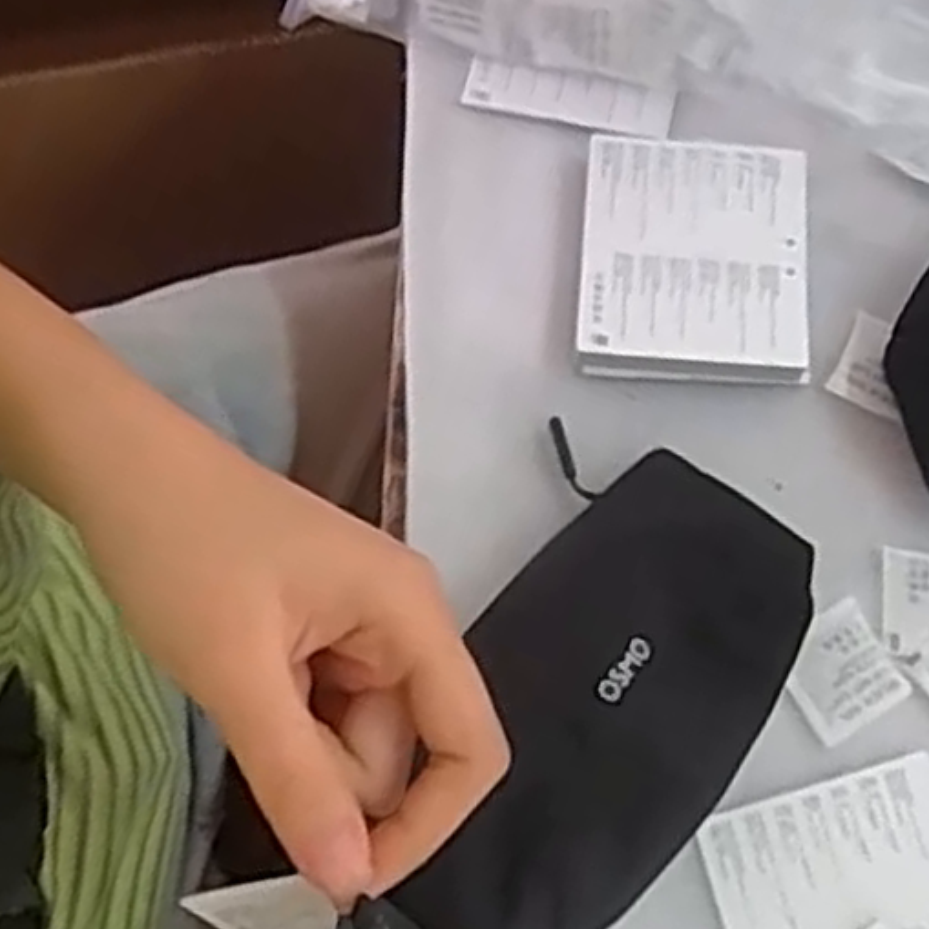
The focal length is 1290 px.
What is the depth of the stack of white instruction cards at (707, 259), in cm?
51.9
